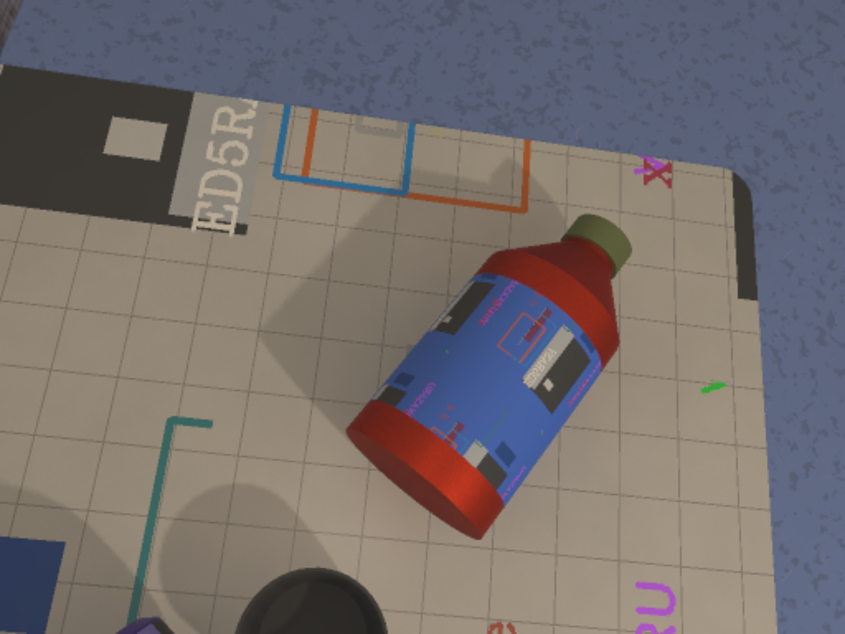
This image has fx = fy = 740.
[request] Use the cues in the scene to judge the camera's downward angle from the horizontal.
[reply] about 71°
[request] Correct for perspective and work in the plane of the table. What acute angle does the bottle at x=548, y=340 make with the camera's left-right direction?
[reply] about 52°
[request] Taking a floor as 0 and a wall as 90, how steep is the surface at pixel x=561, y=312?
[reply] about 7°
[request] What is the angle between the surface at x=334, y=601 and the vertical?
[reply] about 90°
